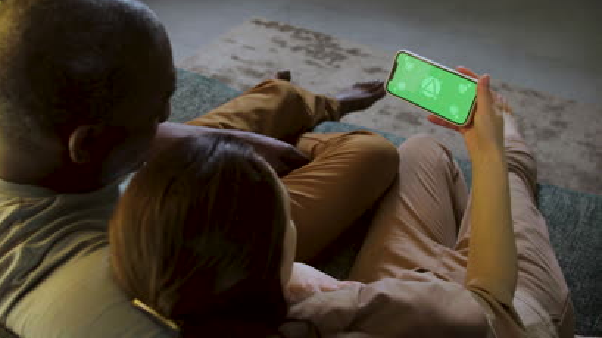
- teleop here, will the smartphone @ (x=433, y=87) fit between the pads at 0.1 m open? (yes/no)
- Yes.
- Estimate the camera's range to the smartphone @ (x=433, y=87).
- Around 1.52 m.
- wondering how long the smartphone @ (x=433, y=87) is
- Around 0.14 m.
